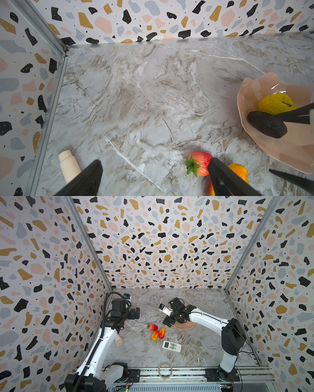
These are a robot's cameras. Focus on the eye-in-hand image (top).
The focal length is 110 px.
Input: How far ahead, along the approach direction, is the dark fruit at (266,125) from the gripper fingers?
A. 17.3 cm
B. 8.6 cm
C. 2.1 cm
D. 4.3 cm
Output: A
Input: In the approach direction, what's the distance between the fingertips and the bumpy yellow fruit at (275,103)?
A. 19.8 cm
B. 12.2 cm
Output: A
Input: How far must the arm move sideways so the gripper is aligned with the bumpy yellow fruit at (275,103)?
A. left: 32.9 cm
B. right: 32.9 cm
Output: B
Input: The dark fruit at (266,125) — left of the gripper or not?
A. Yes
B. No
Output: B
